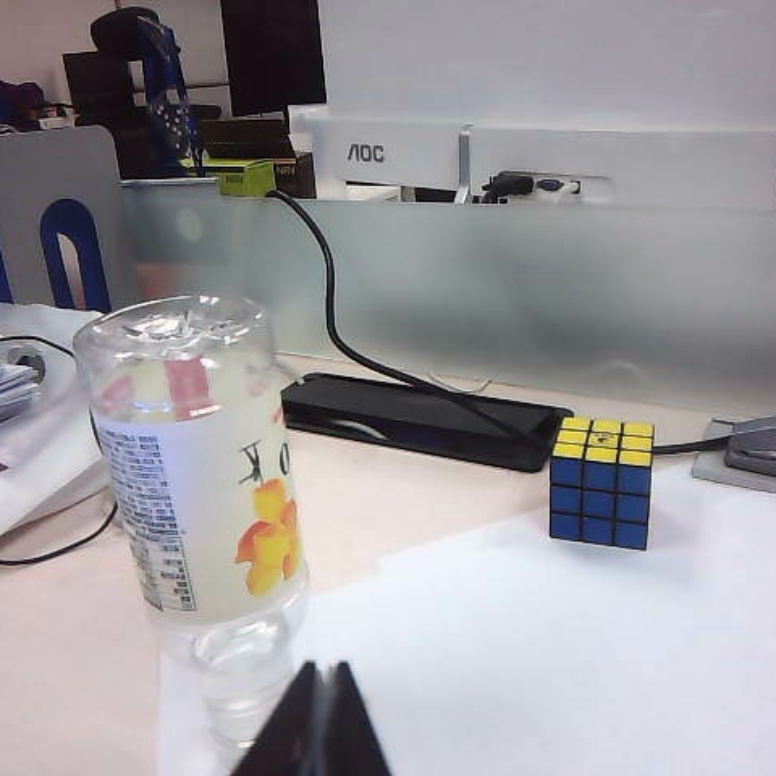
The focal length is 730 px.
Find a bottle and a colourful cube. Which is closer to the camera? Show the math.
Bottle: at (180, 379), depth ≈ 23.3 cm
Colourful cube: at (600, 472), depth ≈ 42.9 cm
Compare the depths: 23.3 < 42.9
Closer to the camera: bottle
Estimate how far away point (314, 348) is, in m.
0.771
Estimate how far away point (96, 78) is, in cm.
373.1
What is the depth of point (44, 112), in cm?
388.3
